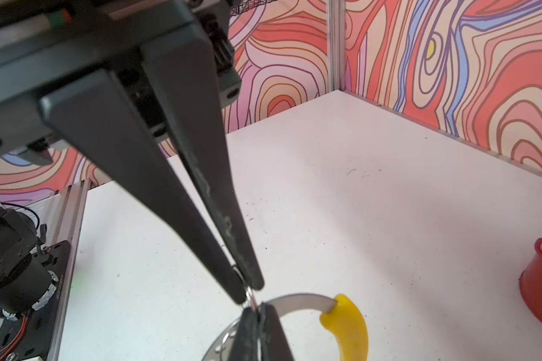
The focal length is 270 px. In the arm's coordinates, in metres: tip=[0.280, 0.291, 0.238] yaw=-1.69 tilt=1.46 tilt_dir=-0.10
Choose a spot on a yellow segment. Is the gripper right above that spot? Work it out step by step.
Yellow segment: pixel (343, 322)
Going straight down, the gripper lands at: (251, 320)
Gap right in the image: about 0.039 m
Gap up in the image: about 0.019 m
Image right, in the arm's axes = (cos(yaw), sin(yaw)) = (cos(-1.69), sin(-1.69)) = (-0.119, -0.993)
Image up, in the arm's axes = (-sin(yaw), cos(yaw)) = (0.993, -0.119)
Move = gap right * image right + gap up * image up = 0.039 * (-0.119, -0.993) + 0.019 * (0.993, -0.119) = (0.014, -0.041) m
New position = tip + move = (0.280, 0.291) + (0.014, -0.041) = (0.294, 0.250) m
Distance to move = sqrt(0.014^2 + (-0.041)^2) = 0.043 m
Lined up (within 0.02 m)? 0.043 >= 0.02, so no
